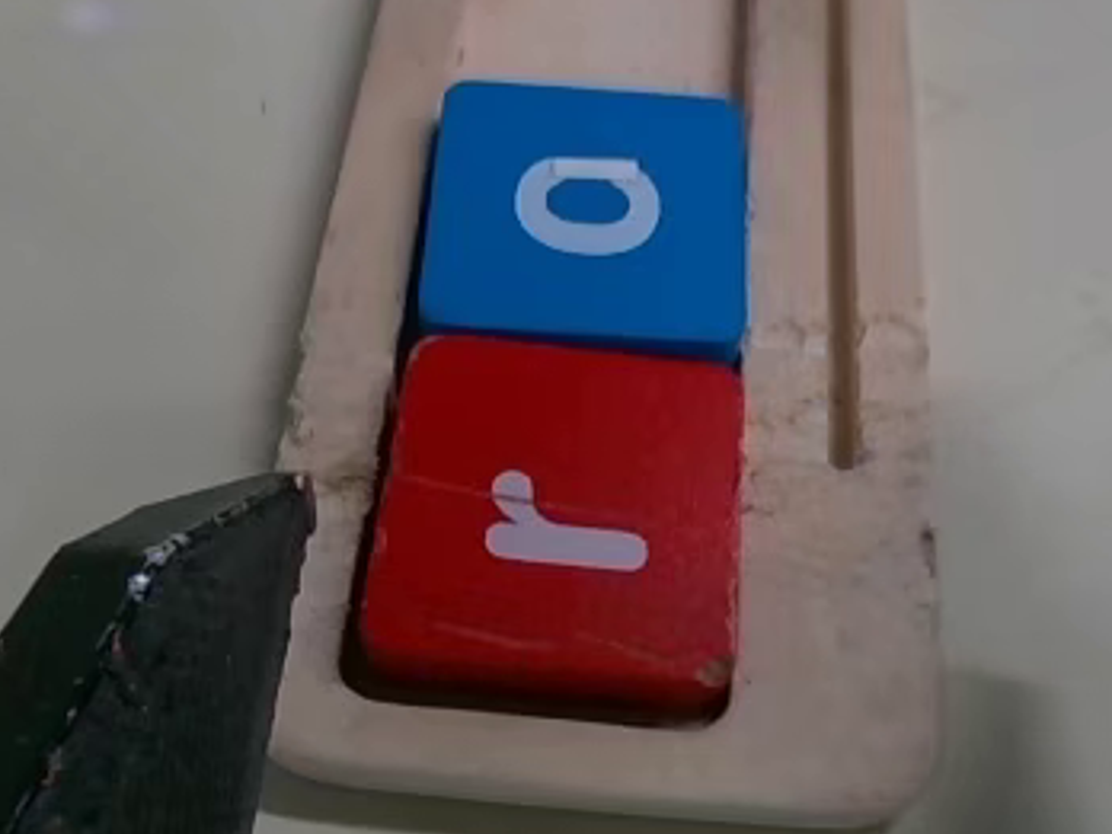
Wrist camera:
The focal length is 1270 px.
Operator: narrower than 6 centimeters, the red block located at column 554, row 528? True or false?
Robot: True.
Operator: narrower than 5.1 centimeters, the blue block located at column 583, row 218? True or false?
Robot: True.
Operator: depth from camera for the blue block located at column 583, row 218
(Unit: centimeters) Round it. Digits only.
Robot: 12
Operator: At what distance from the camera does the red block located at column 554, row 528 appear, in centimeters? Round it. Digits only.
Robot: 11
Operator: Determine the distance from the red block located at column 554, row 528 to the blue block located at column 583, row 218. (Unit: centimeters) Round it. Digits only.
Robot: 3
